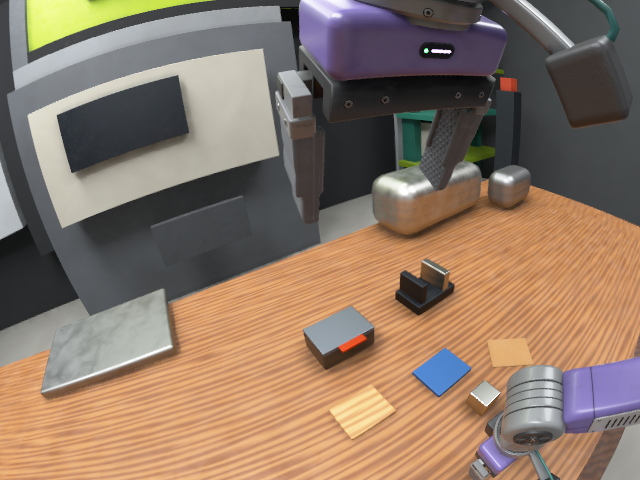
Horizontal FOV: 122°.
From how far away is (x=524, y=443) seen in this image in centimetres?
20.4

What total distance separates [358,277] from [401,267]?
13.7 cm

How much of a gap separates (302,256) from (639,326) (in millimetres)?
1088

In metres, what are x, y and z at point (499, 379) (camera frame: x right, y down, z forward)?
(0.362, 0.281, 0.487)

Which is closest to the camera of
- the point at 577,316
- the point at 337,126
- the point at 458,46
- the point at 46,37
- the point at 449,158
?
the point at 458,46

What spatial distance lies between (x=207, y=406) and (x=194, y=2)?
2.467 m

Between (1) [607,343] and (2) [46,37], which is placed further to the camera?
(2) [46,37]

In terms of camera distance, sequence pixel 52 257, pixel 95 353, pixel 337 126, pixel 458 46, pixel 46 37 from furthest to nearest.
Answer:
pixel 337 126
pixel 52 257
pixel 46 37
pixel 95 353
pixel 458 46

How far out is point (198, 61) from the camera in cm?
139.5

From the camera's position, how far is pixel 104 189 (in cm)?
138.6

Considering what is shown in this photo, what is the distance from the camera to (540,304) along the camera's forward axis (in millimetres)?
636

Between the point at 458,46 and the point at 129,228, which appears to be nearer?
the point at 458,46

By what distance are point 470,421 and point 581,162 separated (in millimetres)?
3491

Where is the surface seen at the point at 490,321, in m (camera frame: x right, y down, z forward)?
(0.413, 0.197, 0.630)

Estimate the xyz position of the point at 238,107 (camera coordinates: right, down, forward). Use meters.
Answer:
(-0.483, -0.785, 1.622)

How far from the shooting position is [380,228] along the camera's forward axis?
1.122m

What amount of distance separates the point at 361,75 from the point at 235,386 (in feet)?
2.058

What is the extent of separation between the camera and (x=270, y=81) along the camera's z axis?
1907mm

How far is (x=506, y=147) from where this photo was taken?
246.6cm

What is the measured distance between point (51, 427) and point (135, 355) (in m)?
0.324

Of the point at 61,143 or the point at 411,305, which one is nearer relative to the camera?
the point at 411,305

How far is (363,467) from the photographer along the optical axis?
15.41 inches

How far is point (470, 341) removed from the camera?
0.592 meters
